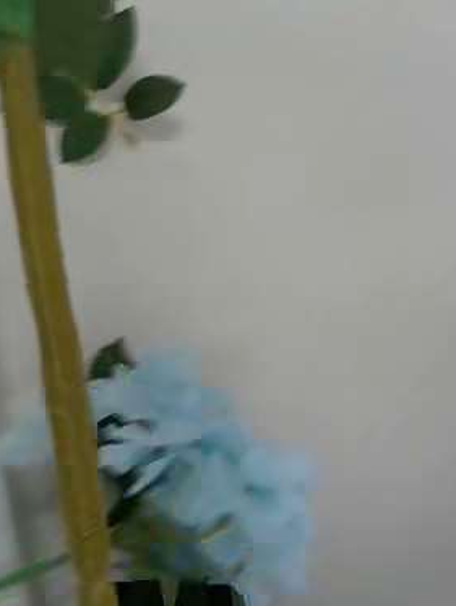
If you measured from the camera, would the point at (450, 204) or the point at (216, 576) be closer?
Answer:
The point at (216, 576).
Length of the straight line joining the point at (216, 576) and the point at (335, 386) (mm)?
Answer:
About 176 mm.
Judge whether the point at (432, 307) lies more than 1000 mm away from the camera.
Answer:
No.
How far apart are the point at (150, 159) and the point at (417, 295) in real space, point to point (mm)?
Answer:
About 223 mm.
Can you estimate how far the point at (450, 204) is from the point at (385, 401) (mm)?
Answer:
About 190 mm.
What's the depth to the point at (335, 386) (mm)?
Answer:
About 433 mm.
